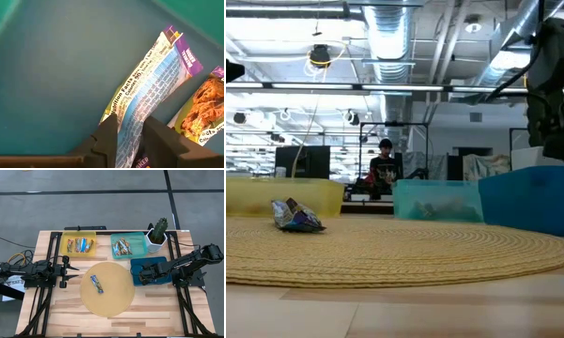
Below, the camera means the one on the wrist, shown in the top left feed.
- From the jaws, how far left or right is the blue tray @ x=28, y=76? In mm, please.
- Left: 74 millimetres
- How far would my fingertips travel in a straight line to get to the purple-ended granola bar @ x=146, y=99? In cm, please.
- 1.7 centimetres
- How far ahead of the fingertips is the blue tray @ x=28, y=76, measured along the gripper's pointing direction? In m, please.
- 0.019 metres
